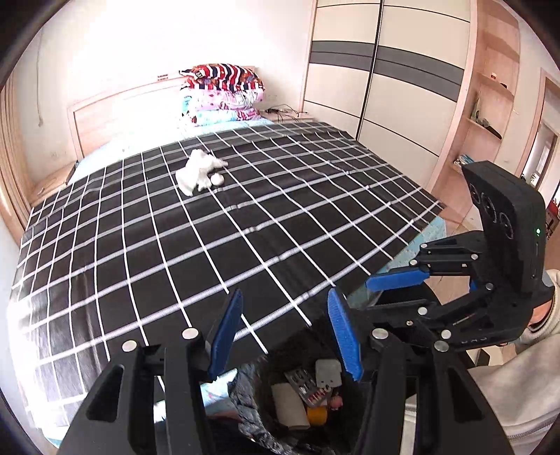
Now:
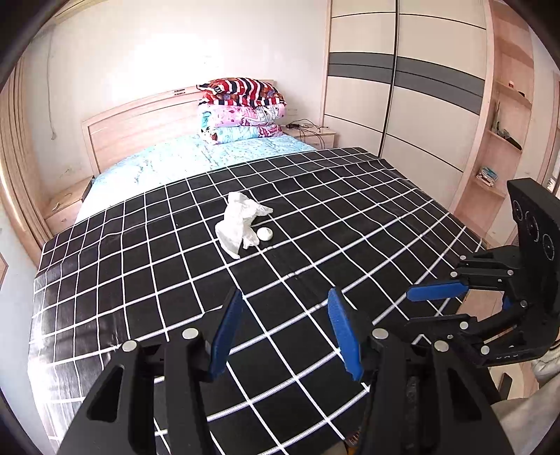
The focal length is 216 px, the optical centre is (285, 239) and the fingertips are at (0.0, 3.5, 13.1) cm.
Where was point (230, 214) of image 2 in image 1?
[190, 165]
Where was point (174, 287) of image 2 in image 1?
[138, 222]
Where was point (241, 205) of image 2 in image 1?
[200, 158]
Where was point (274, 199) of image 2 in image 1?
[232, 157]
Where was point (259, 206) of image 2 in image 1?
[215, 159]
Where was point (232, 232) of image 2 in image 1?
[190, 177]
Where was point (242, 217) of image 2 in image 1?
[199, 166]
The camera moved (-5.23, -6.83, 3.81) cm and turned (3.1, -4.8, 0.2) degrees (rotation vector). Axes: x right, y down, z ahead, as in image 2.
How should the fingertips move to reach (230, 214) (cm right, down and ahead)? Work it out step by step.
Same point in image 1: (190, 165)
Lens distortion: too large to triangulate
Depth: about 29.4 cm
Right of the camera: about -7.7 cm
Down from the camera: about -3.5 cm
From the fingertips = (right, down, depth) - fingertips = (-7.7, -3.5, 29.4) - (0.0, 3.5, 13.1) = (-7.7, -7.0, 16.3) cm
Between the fingers? no
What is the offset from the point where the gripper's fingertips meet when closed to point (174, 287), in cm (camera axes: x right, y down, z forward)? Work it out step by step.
Same point in image 1: (138, 222)
Lens distortion: too large to triangulate
Depth: about 22.7 cm
Right of the camera: about -13.2 cm
Down from the camera: about 5.7 cm
From the fingertips = (right, down, depth) - fingertips = (-13.2, 5.7, 22.7) - (0.0, 3.5, 13.1) = (-13.2, 2.2, 9.6) cm
Between the fingers? no
